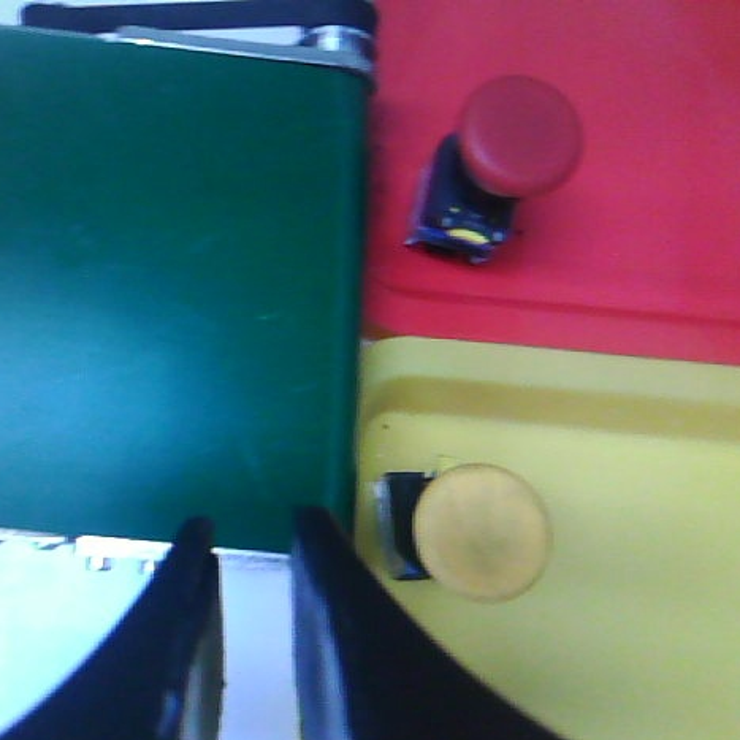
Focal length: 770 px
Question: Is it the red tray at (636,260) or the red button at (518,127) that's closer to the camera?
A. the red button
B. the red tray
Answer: A

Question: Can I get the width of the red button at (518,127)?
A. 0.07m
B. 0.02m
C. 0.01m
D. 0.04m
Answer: D

